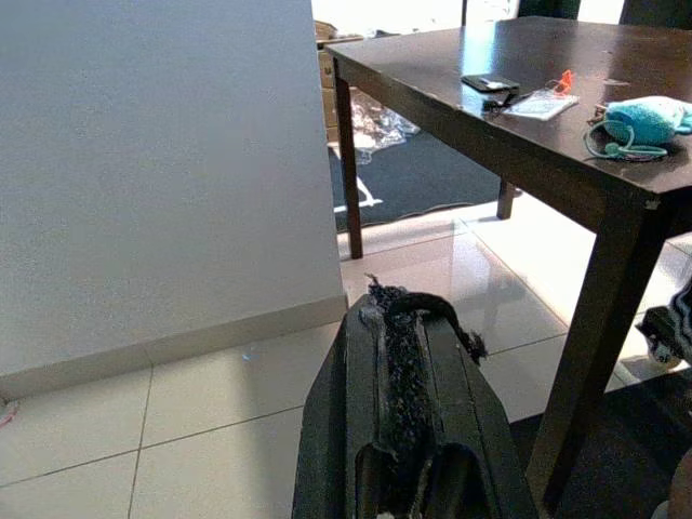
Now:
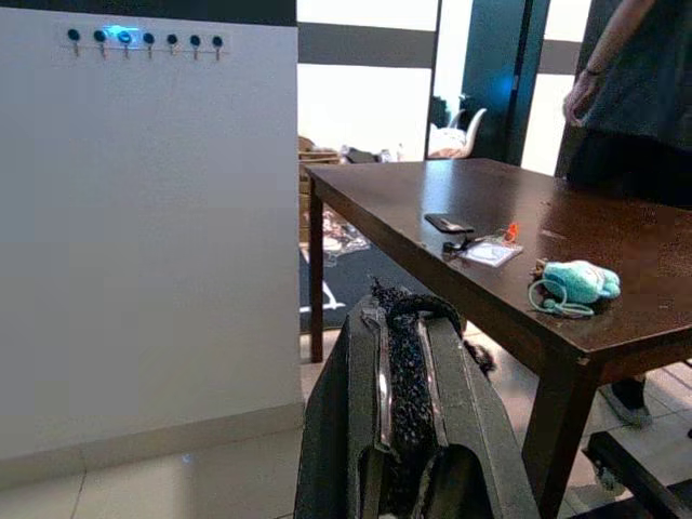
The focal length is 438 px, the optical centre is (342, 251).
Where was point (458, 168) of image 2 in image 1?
[502, 29]
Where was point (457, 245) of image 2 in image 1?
[500, 103]
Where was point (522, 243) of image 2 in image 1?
[578, 93]
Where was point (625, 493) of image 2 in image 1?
[680, 365]
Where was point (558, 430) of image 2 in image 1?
[617, 288]
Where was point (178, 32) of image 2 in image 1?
out of view
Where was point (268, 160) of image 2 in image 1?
[283, 36]
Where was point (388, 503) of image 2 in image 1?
on the gripper
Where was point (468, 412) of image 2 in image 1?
on the gripper
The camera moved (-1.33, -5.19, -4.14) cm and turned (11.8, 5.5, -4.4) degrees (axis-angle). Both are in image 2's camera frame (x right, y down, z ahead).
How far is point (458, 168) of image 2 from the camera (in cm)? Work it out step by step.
Same point in image 1: (502, 29)
Lens distortion: small
Without the rotation = (502, 29) rotated by (-11.8, -5.5, 4.4) degrees = (458, 147)
Parallax in y = 147 - 168 = -21 px
Pixels from centre = 147 - 251 = -104 px
Depth = (focal length * move down - pixels from centre * move ahead) / parallax = (438 * (-5.19) - (-104) * (-4.14)) / (-21) = (-2273.22 - 430.56) / (-21) = -2703.78 / (-21) = 128.8 cm
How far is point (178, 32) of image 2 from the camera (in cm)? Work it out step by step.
Same point in image 1: out of view, so can't triangulate
Depth: about 80.3 cm
